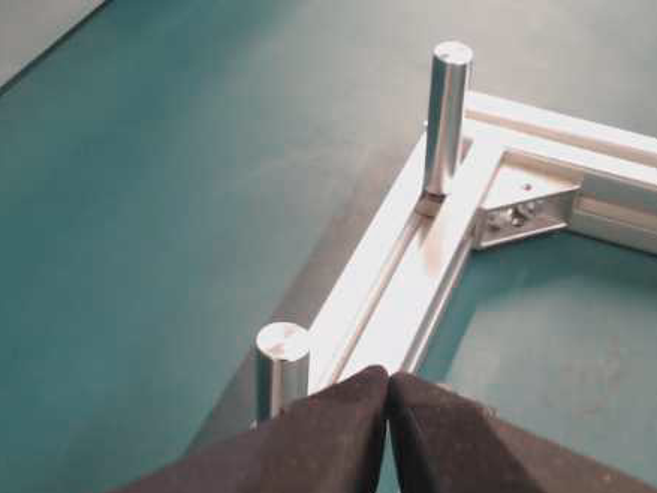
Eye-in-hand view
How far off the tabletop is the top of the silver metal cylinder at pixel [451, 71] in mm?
82
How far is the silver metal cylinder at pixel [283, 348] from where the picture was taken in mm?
203
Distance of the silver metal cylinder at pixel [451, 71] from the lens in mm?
292
